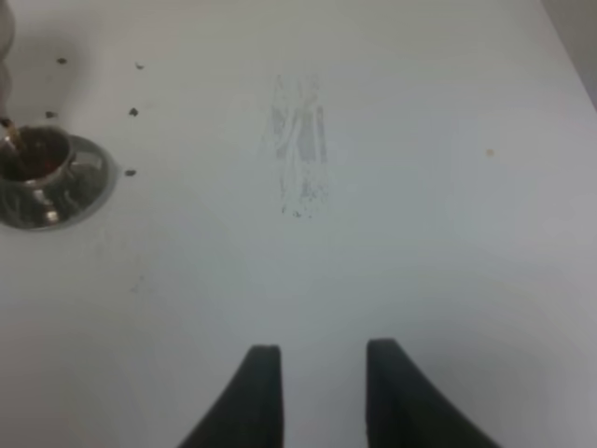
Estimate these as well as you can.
Quick one: depth of the surface at (389, 325)? Answer in a sentence.

The distance between the lens and the surface at (389, 325) is 376 mm.

The surface at (227, 327) closer than the surface at (218, 15)? Return a boolean.

true

Range to the surface at (475, 123)? Answer in a sentence.

The distance between the lens and the surface at (475, 123) is 485 mm.

Guess how far the surface at (69, 85) is from the lens. Answer in a sentence.

The estimated depth of the surface at (69, 85) from the camera is 524 mm.

The surface at (347, 33) is how far from the surface at (321, 199)? Answer in a sentence.

The vector from the surface at (321, 199) to the surface at (347, 33) has a length of 213 mm.

How far into the scene is the surface at (347, 33), counting from the camera? Answer in a sentence.

The estimated depth of the surface at (347, 33) from the camera is 563 mm.

What is the distance between the camera and the surface at (321, 199)? Answer in a sentence.

The surface at (321, 199) lies at roughly 440 mm from the camera.

